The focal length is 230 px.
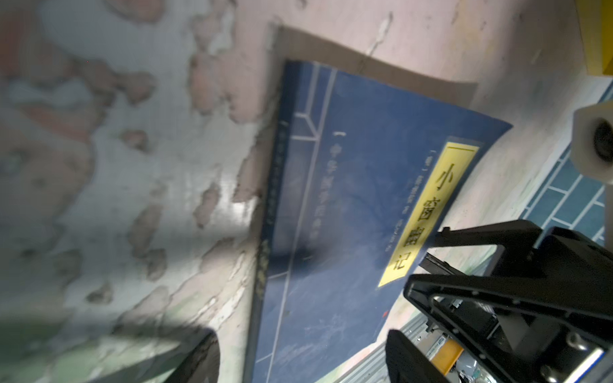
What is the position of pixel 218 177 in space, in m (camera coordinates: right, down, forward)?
(-0.025, -0.003, 0.065)

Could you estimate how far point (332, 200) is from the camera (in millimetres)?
83

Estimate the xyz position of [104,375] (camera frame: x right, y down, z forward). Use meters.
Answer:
(-0.065, 0.055, 0.067)

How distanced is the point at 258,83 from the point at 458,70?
0.108 m

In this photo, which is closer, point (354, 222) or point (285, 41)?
point (285, 41)

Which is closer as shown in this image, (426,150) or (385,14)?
(385,14)

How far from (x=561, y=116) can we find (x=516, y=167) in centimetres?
10.2

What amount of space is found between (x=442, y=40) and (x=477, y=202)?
0.726 feet

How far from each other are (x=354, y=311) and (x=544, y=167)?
54.4 cm

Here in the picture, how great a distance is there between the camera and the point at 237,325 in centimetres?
9.6

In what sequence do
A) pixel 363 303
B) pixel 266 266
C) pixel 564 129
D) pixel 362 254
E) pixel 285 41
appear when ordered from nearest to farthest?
pixel 285 41, pixel 266 266, pixel 362 254, pixel 363 303, pixel 564 129

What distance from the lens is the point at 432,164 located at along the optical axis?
0.354 ft

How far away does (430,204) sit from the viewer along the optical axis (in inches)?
4.98

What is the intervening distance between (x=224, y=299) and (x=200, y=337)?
1.8cm

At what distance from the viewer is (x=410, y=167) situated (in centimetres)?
10.0

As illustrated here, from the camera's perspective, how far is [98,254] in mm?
54

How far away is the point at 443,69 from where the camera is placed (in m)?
0.110

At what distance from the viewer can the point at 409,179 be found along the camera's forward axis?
0.341 ft

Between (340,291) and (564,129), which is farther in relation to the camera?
(564,129)

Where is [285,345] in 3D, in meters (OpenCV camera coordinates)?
(-0.011, 0.075, 0.113)

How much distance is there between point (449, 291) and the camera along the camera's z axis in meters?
0.124

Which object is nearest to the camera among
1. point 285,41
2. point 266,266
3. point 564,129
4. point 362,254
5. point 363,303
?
point 285,41
